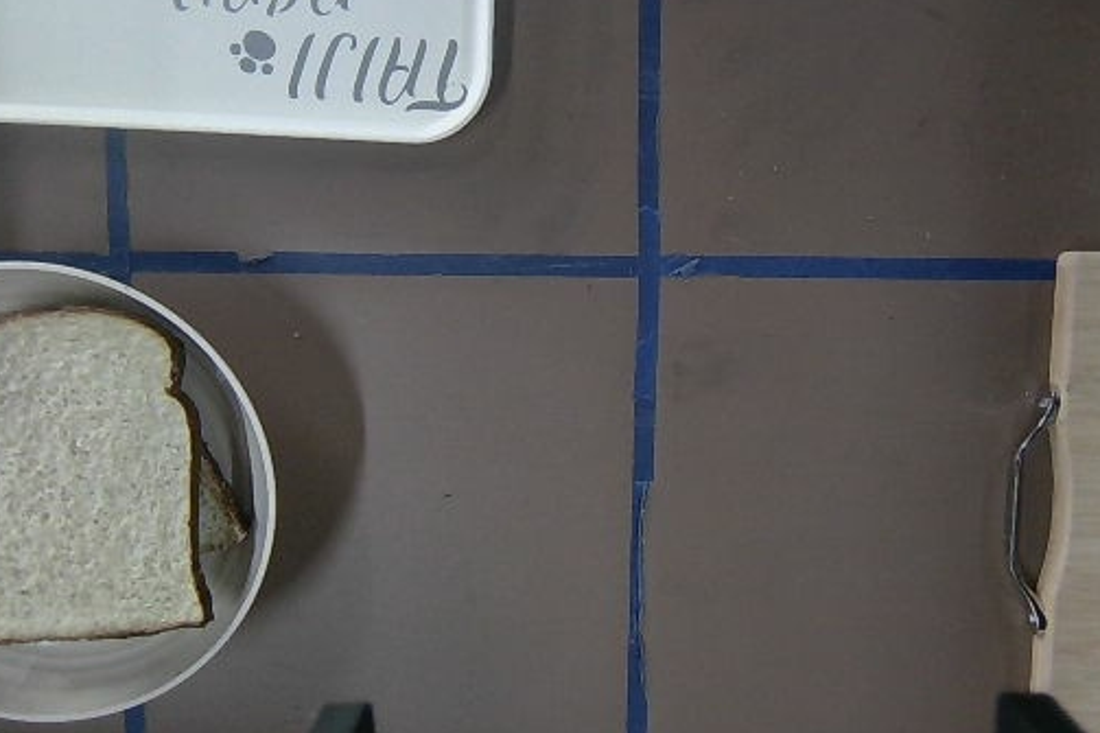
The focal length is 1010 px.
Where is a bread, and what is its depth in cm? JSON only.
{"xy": [57, 508], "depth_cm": 43.0}
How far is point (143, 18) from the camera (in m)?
0.455
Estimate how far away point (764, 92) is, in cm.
46.0
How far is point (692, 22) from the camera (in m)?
0.456
